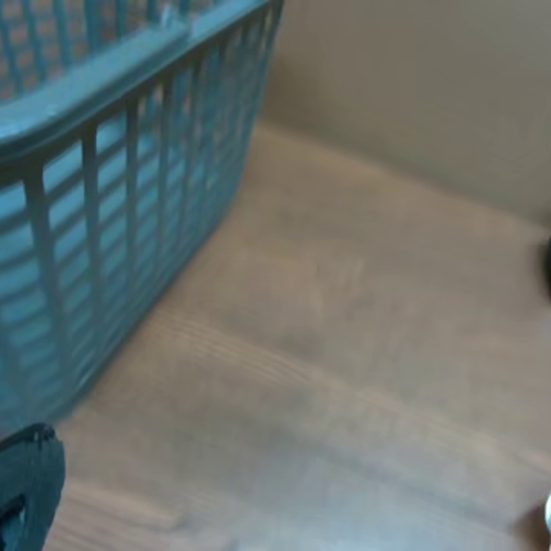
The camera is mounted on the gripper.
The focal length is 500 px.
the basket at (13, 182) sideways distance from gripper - 118 millimetres to the left
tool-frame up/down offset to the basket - 21 millimetres up
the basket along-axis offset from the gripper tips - 117 millimetres
